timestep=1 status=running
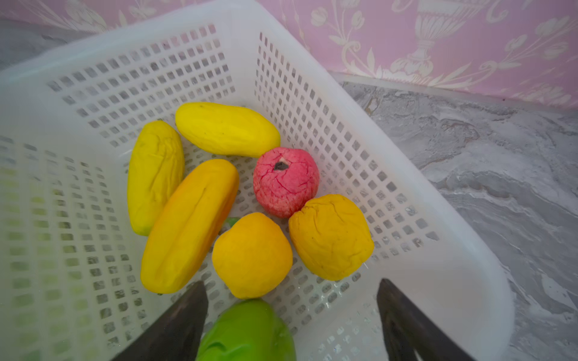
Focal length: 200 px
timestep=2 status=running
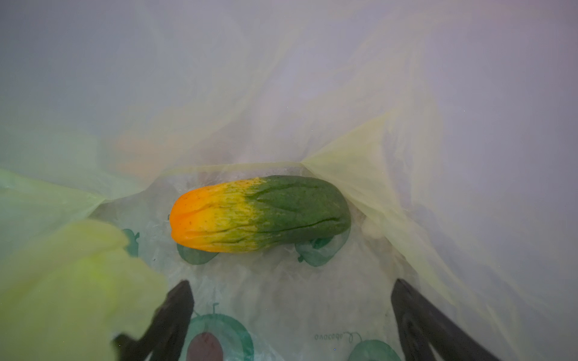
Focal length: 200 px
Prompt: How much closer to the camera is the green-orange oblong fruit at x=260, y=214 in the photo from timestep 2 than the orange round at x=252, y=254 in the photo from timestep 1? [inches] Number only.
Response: 0.9

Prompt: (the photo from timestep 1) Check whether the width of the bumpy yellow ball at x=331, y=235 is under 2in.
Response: no

